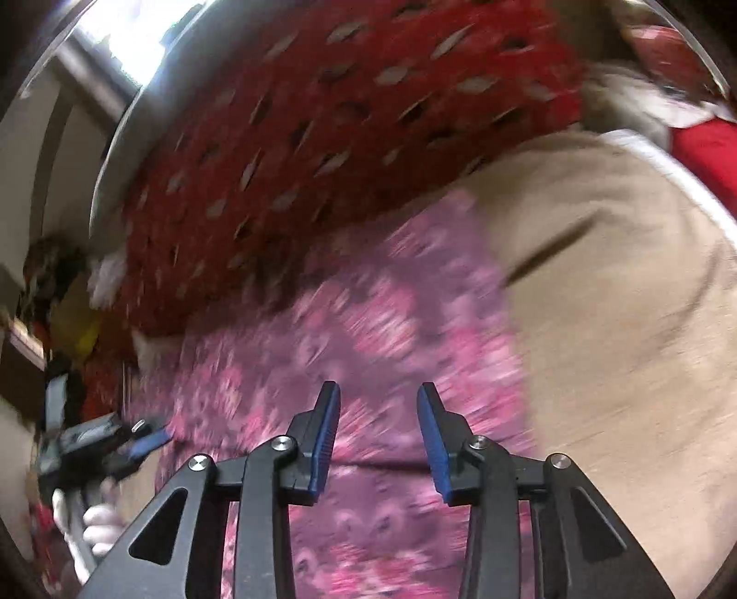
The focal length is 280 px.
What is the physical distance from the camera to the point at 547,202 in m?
0.18

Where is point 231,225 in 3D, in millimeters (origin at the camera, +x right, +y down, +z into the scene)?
(-200, -123, 356)

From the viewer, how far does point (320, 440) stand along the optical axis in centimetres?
8.4

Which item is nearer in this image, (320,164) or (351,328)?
(351,328)

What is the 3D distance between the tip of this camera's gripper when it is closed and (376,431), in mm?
40

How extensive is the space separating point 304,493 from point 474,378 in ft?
0.34

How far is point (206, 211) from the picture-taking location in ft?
1.10

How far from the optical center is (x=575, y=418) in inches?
4.16

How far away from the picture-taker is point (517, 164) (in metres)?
0.21

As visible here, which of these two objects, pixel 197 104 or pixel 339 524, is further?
pixel 197 104

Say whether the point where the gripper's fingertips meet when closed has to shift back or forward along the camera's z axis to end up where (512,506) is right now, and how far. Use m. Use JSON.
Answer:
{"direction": "back", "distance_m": 0.080}

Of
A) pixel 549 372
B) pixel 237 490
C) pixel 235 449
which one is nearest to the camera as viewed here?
pixel 237 490

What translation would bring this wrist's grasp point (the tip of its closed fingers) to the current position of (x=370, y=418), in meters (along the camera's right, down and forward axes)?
(-0.002, 0.027, 0.030)

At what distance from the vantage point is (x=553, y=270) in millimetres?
151

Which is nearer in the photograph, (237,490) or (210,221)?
(237,490)

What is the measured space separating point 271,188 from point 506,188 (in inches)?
10.73

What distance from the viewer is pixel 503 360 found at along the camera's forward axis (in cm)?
13.6

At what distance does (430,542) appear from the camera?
107 mm

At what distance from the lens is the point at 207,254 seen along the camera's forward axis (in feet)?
1.29

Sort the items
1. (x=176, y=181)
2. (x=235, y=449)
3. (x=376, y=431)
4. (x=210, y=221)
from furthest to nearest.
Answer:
(x=210, y=221)
(x=176, y=181)
(x=235, y=449)
(x=376, y=431)

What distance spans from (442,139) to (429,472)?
0.32 meters

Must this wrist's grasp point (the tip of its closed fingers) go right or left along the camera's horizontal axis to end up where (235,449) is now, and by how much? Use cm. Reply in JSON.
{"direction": "left", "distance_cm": 12.0}

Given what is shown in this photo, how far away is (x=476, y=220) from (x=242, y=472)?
0.703ft

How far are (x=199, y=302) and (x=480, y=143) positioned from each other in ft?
1.74

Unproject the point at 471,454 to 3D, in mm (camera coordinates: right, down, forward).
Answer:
(29, 41, 71)

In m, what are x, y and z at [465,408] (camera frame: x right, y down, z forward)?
(0.047, 0.049, 0.132)

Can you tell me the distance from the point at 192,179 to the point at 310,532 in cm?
40.9
